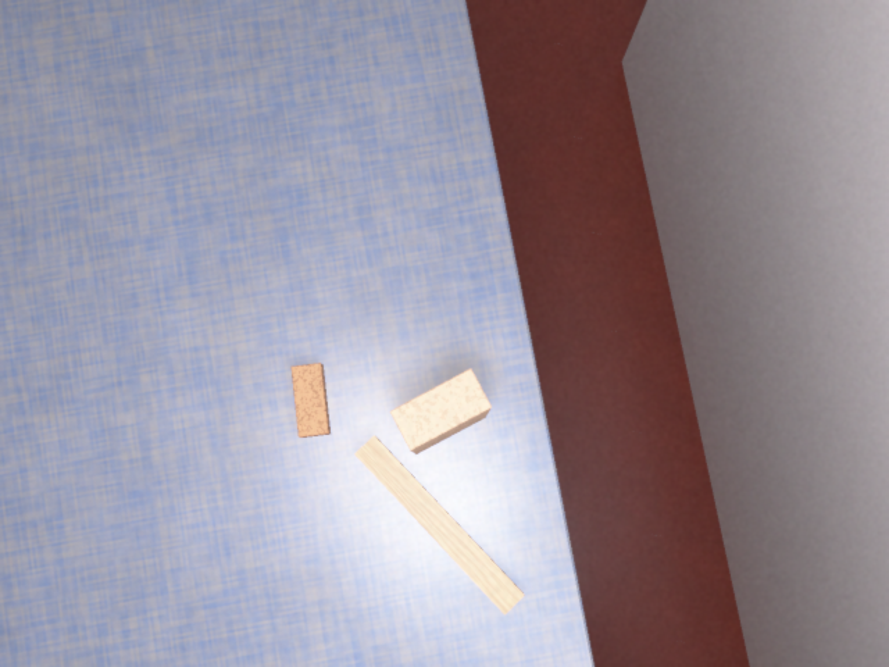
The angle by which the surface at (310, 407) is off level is 0 deg.
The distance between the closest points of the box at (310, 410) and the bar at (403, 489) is 25 mm.
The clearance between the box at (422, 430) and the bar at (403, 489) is 13 mm.
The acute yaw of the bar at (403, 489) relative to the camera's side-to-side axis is 46 deg.
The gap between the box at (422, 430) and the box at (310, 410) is 54 mm.
